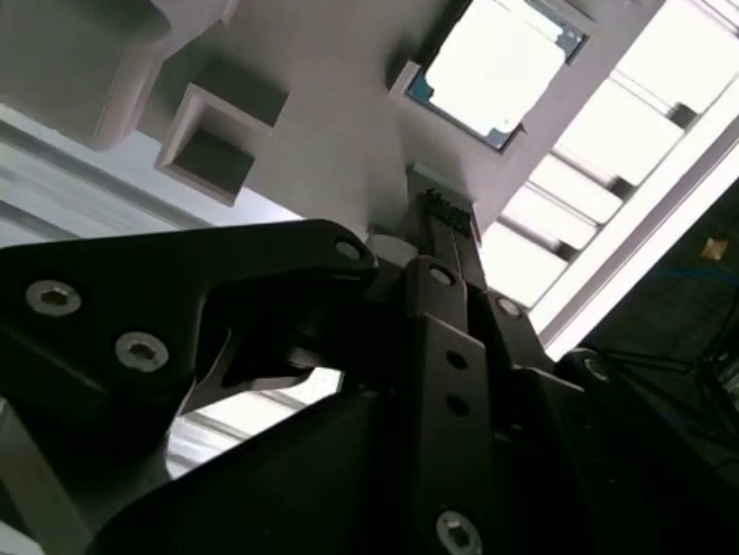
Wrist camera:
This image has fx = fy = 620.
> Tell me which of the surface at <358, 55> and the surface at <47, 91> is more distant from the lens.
The surface at <358, 55>
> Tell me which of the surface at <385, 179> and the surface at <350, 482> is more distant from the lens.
The surface at <385, 179>
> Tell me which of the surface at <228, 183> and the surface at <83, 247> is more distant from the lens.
The surface at <228, 183>
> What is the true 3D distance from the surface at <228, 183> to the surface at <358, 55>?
~7.3 centimetres
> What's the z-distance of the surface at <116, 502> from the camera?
~7.1 centimetres
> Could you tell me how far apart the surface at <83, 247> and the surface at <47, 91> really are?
~4.8 centimetres
